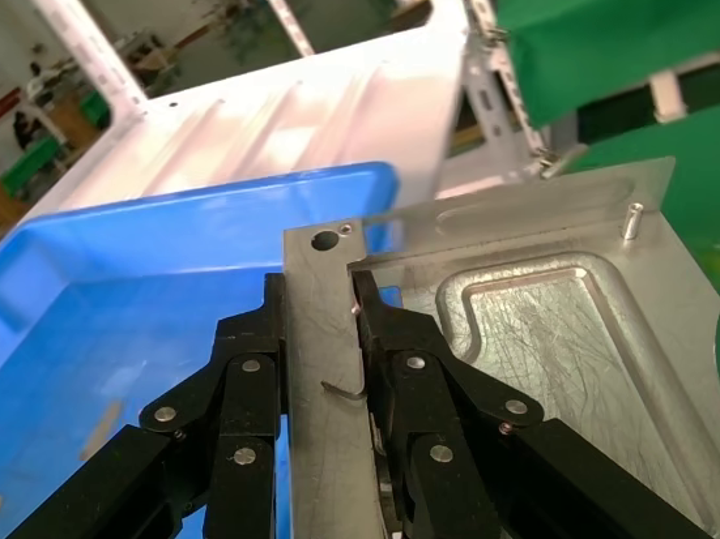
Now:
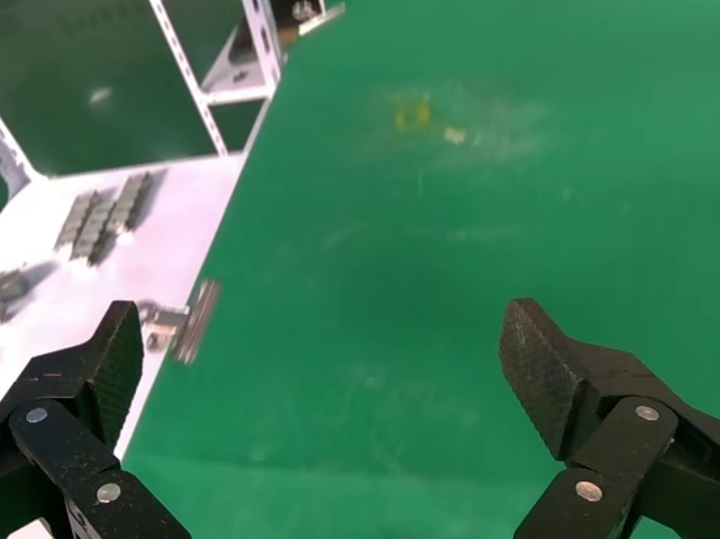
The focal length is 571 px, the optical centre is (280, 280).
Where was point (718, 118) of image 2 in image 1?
out of view
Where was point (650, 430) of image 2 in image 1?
on the gripper
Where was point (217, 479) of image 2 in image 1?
out of view
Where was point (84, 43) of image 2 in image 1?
hidden
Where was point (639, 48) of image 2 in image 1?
out of view
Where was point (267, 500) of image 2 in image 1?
out of view
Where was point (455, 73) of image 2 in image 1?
out of view
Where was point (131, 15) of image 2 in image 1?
hidden
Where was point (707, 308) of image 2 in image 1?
out of view
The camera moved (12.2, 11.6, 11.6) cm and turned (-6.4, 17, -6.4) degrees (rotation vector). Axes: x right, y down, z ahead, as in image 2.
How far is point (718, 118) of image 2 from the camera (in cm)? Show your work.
Match in image 1: out of view, so can't triangulate
Depth: about 43.4 cm
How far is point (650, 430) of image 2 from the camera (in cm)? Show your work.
Match in image 1: it moves with the camera, so can't triangulate
Depth: about 9.9 cm
